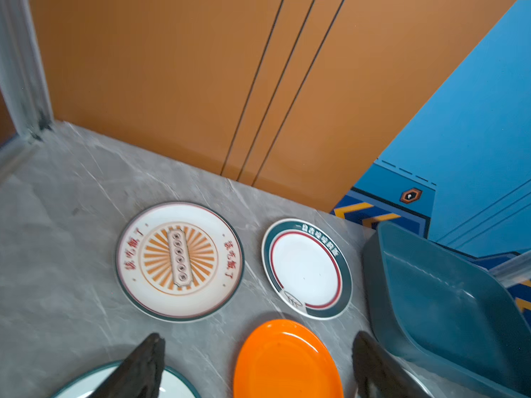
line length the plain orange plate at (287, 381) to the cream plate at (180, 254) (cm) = 22.1
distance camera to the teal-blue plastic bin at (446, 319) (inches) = 19.6
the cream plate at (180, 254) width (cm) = 17.5
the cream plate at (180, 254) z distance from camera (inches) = 14.2
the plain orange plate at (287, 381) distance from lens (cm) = 31.7
